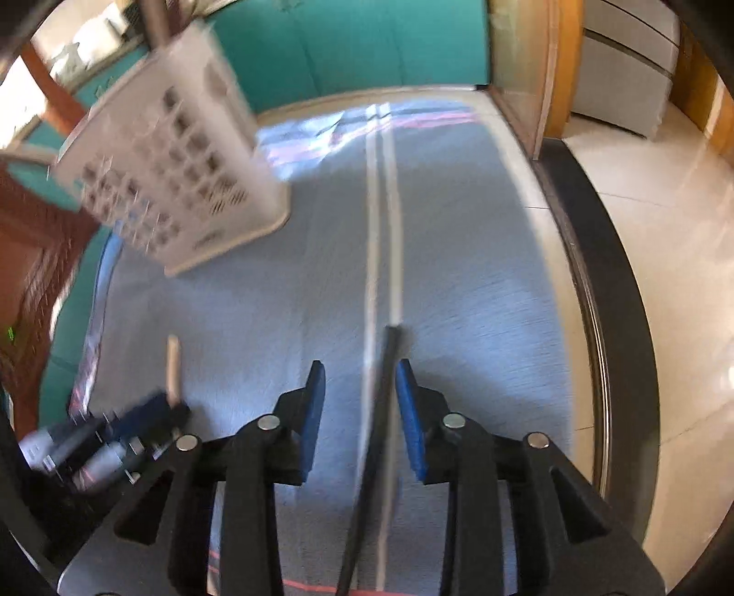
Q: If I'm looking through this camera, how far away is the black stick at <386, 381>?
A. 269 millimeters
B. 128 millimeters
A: B. 128 millimeters
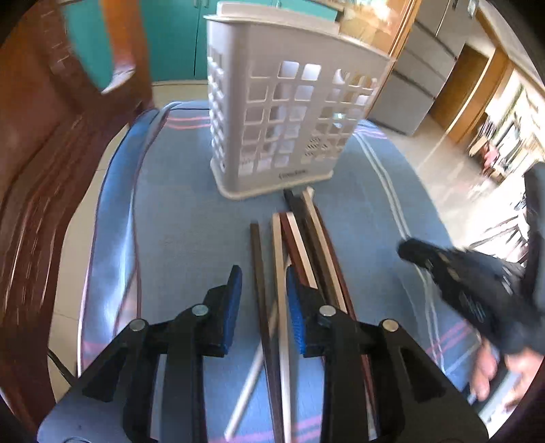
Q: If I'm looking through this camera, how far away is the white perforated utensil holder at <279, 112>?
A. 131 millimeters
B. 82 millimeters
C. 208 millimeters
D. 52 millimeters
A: A. 131 millimeters
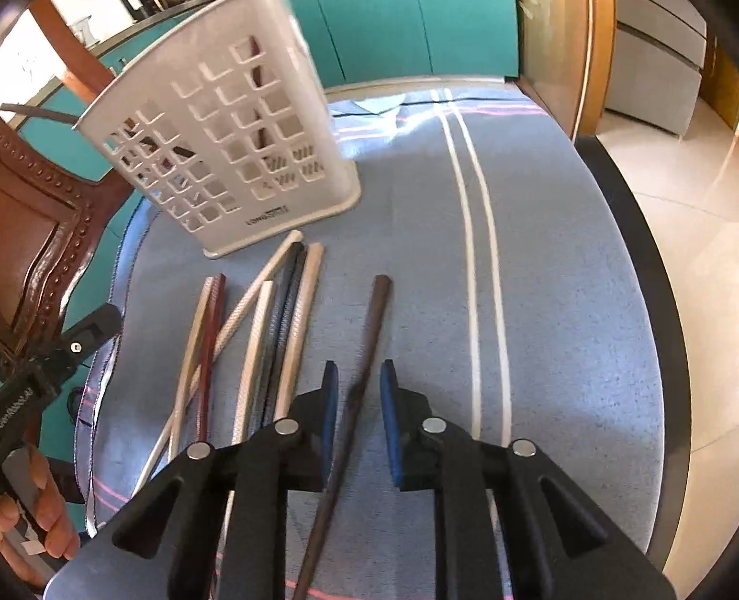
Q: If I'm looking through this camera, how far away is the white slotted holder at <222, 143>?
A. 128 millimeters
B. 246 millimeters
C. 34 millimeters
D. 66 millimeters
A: A. 128 millimeters
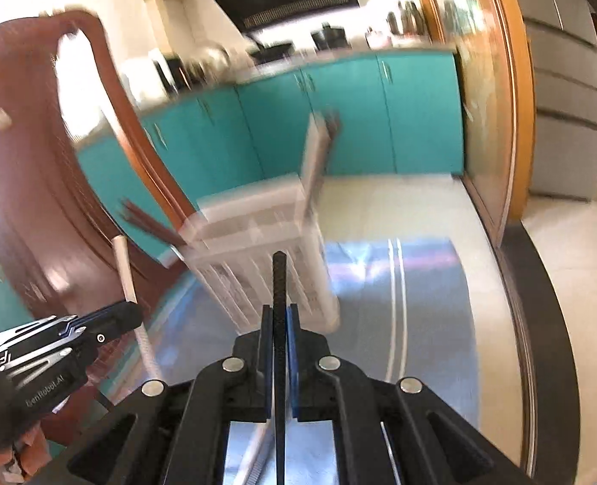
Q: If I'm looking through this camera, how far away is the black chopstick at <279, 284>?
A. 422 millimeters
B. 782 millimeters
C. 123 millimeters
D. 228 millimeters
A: C. 123 millimeters
